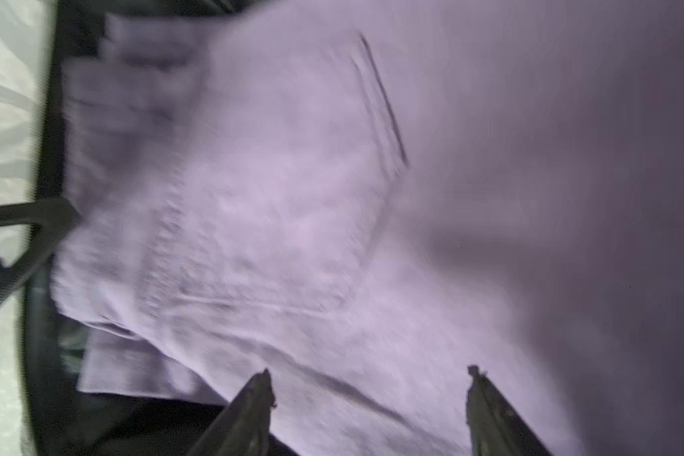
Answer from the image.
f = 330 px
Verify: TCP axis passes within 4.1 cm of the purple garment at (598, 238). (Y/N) N
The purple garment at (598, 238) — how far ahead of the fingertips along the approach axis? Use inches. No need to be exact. Approx. 1 in
